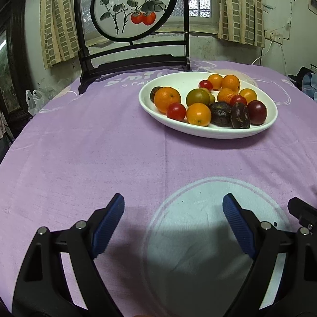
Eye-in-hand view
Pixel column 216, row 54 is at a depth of 32.4 in.
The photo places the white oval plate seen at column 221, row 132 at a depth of 6.2 in.
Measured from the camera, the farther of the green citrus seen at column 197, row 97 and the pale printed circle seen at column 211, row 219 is the green citrus.
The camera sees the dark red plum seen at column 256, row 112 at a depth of 7.2 in.
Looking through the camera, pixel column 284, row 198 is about 4.9 in away.
